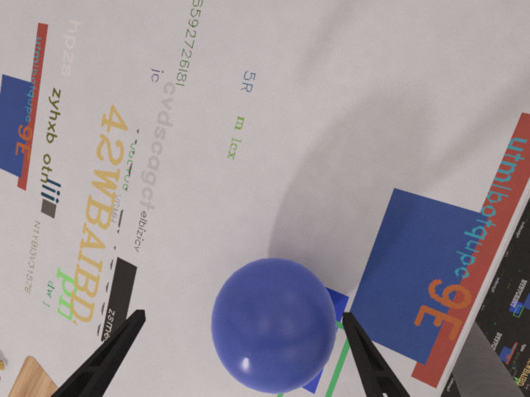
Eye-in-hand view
- How big is the sideways gap from the hand to the point at (54, 278), and which way, in centimetres?
- About 15.9 cm left, I think.
- need to line the fingers up with the point at (142, 44), which way, left or right?
- Left!
- Camera view: the ball left or right of the gripper?
- The answer is right.
